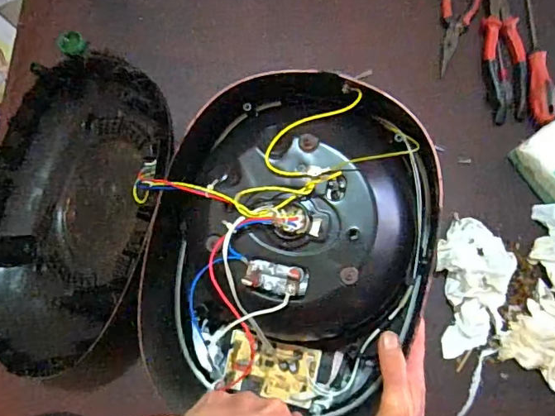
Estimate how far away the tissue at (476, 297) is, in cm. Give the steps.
Endpoints: (470, 217), (479, 348)
Physical size ≈ 15.8 cm
Apparent size = √((479 − 470)² + (348 − 217)²) = 131 px
Focal length ≈ 470 px
Depth = focal length × physical size / apparent size = 470 × 15.8 / 131 = 56.7 cm
